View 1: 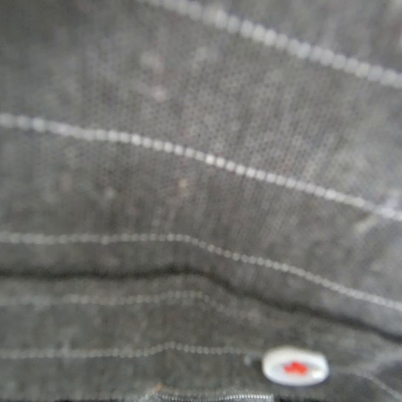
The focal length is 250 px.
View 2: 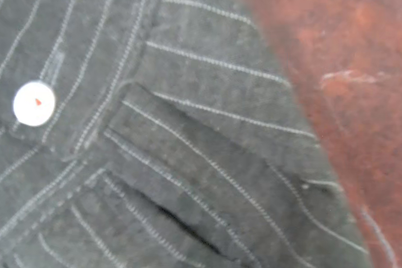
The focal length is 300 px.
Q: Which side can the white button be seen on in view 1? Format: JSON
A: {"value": "right"}
